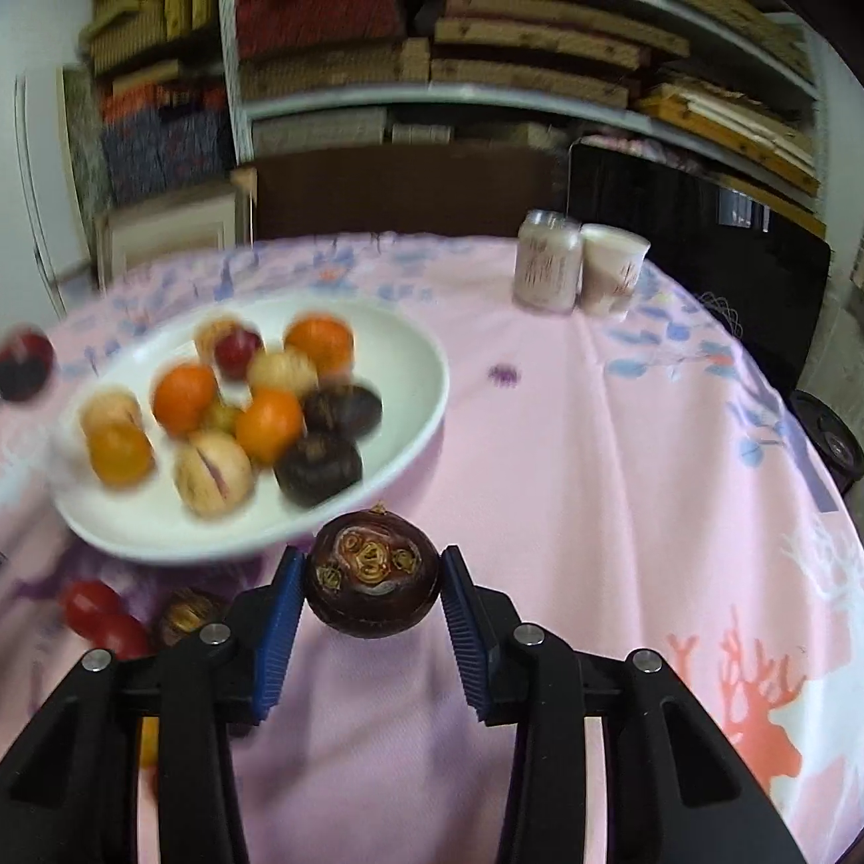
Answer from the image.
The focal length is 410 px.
Would a coin placed midway between the dark fruit at (372, 568) and the paper cup at (616, 253) be on the right of the paper cup at (616, 253) in the photo? Return JSON.
=> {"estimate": "no"}
Moving the paper cup at (616, 253) away from the photo's centre by pulling: which side is the puller on, right or left? Return JSON.
=> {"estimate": "right"}
If the aim is to nudge the can at (549, 238) so it ends up nearer the dark fruit at (372, 568), should the gripper contact the can at (549, 238) on its right or left side from the camera's perspective? Return JSON.
=> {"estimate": "right"}
If a radar at the camera scanned the scene, which of the can at (549, 238) or the dark fruit at (372, 568) would give the longer echo delay? Return JSON.
=> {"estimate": "the can"}
Going from the top of the image toward the bottom, which do you get to later: the paper cup at (616, 253) or the dark fruit at (372, 568)? Return JSON.
=> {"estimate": "the dark fruit"}
